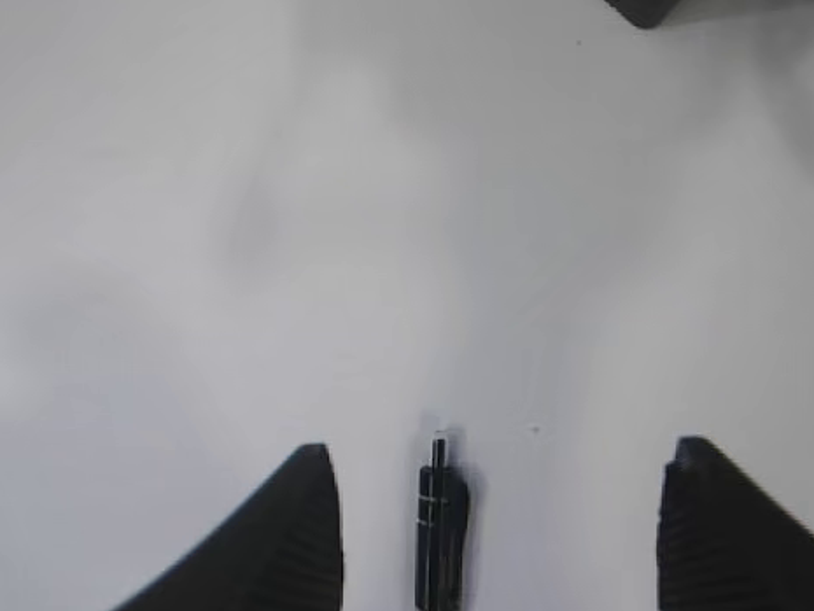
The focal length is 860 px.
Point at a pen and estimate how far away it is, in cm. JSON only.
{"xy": [443, 492], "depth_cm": 26.5}
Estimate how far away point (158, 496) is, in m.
0.279
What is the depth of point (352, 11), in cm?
27.0
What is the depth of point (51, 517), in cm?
28.1
